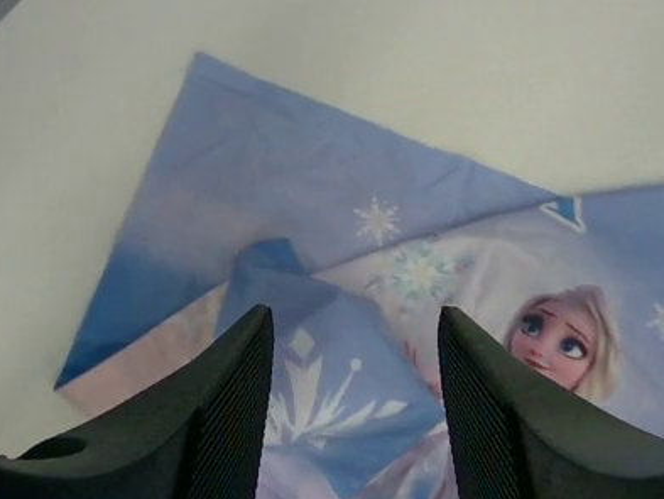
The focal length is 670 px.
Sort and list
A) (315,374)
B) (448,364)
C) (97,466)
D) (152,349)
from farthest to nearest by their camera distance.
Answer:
1. (152,349)
2. (315,374)
3. (448,364)
4. (97,466)

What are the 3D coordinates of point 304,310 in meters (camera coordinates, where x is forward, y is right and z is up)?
(0.345, -0.014, -0.031)

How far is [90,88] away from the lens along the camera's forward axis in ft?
1.46

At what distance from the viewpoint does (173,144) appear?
446mm

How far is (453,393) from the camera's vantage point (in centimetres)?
13.4

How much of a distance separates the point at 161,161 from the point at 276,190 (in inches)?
3.05

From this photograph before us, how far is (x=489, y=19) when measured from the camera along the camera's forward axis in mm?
488

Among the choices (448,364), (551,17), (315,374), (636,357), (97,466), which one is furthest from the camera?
(551,17)

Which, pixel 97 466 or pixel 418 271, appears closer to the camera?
pixel 97 466

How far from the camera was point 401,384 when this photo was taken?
13.29 inches

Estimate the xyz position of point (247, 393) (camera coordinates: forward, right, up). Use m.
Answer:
(0.120, -0.015, -0.026)

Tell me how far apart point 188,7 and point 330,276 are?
20.8 cm

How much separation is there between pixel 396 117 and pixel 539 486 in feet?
1.36

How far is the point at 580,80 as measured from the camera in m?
0.49

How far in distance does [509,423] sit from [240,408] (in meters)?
0.05

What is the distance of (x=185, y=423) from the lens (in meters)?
0.09

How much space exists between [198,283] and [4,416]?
14.1 centimetres

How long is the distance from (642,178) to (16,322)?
0.45m

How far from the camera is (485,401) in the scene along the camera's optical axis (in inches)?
3.99

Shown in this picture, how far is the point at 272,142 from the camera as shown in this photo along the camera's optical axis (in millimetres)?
455

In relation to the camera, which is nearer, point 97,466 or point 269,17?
point 97,466

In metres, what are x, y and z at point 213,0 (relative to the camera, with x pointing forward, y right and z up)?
(0.462, -0.081, 0.172)

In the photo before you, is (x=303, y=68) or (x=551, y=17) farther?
(x=551, y=17)
